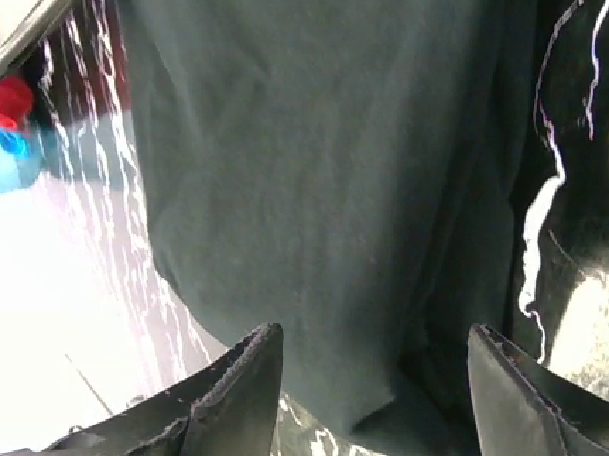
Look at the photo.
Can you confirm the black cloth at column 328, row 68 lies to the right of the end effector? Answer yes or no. No.
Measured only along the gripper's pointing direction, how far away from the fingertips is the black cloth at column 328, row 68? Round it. 8 centimeters.
